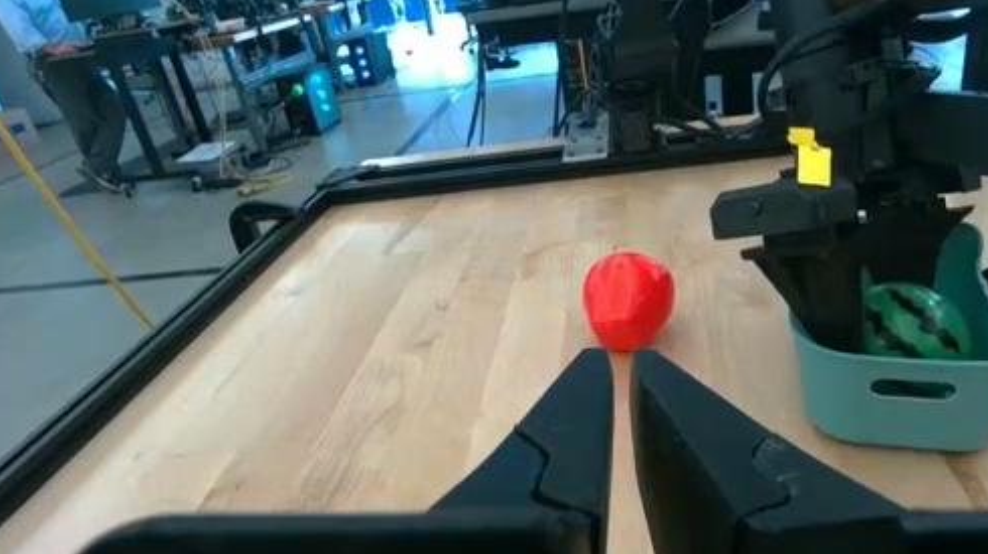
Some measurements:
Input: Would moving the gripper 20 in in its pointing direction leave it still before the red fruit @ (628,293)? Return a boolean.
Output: false
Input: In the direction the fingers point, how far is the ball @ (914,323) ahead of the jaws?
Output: 7.5 in
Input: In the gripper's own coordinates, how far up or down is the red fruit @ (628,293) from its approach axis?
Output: down 3.8 in
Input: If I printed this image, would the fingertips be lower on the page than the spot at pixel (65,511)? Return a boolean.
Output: false
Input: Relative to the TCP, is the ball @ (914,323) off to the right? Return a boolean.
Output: true
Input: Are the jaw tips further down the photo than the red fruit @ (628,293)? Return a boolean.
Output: true
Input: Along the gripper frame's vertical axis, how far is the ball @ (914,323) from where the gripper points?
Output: down 3.0 in
